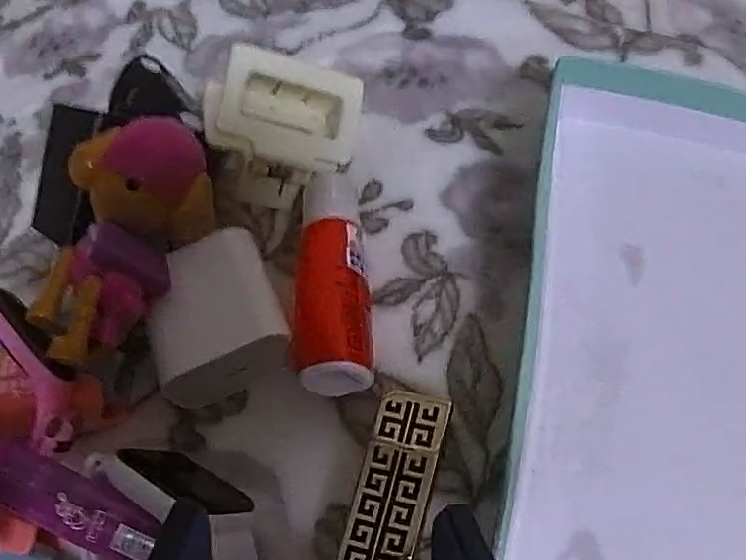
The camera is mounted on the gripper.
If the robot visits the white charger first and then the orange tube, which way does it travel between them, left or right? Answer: right
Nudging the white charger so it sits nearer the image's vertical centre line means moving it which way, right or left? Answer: right
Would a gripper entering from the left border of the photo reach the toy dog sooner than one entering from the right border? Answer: yes
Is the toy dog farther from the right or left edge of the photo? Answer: right
